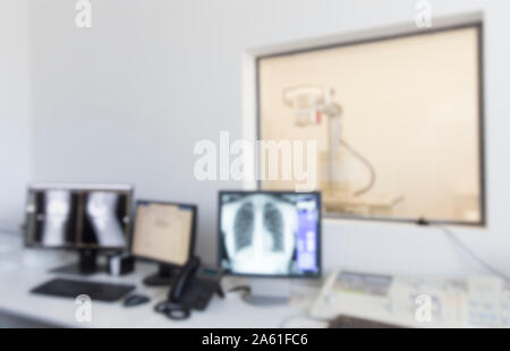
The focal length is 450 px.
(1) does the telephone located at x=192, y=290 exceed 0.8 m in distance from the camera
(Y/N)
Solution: Y
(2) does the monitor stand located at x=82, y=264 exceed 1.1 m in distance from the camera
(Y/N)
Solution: Y
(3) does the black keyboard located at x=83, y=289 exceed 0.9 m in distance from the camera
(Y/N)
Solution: Y
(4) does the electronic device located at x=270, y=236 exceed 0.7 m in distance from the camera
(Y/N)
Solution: Y
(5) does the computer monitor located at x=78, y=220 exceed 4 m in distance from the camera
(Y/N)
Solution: N
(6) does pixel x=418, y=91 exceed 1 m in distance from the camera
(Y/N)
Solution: Y
